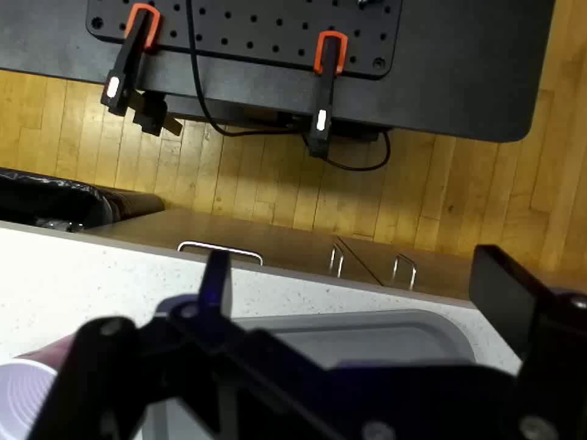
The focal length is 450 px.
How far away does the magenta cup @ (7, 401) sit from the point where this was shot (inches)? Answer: 13.1
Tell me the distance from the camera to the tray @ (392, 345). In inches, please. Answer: 16.5
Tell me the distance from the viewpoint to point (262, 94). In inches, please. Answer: 17.4
